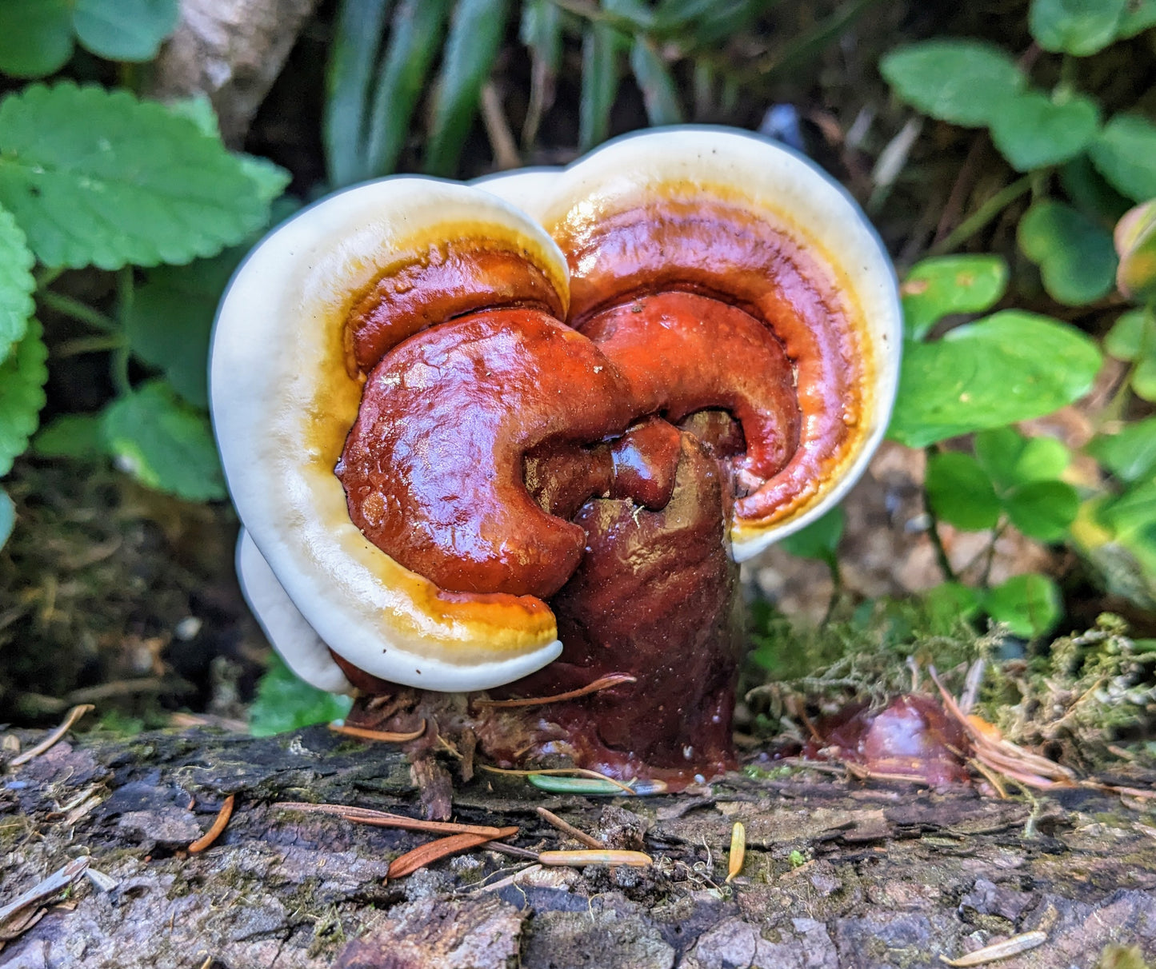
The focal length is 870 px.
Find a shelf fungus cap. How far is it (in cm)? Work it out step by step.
Location: (314, 410)
Edge pixels: (345, 687), (366, 185)
Span in pixels = √((366 - 345)² + (687 - 185)²) = 502 px
Physical span ≈ 7.4 cm
Distance = focal length × physical span / span in pixels = 870 × 7.4 / 502 = 12.8 cm
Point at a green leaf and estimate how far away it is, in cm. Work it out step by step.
Location: (990, 376)
Edge pixels: (895, 407), (1094, 344)
Span in pixels = √((1094 - 895)² + (407 - 344)²) = 209 px
Physical span ≈ 4.4 cm
Distance = focal length × physical span / span in pixels = 870 × 4.4 / 209 = 18.3 cm
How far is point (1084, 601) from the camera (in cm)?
24.2
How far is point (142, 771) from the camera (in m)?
0.140
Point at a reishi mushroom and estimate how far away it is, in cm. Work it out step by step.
Location: (548, 436)
Edge pixels: (257, 612), (872, 233)
Span in pixels = √((872 - 257)² + (612 - 233)²) = 722 px
Physical span ≈ 12.3 cm
Distance = focal length × physical span / span in pixels = 870 × 12.3 / 722 = 14.8 cm
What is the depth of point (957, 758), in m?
0.164
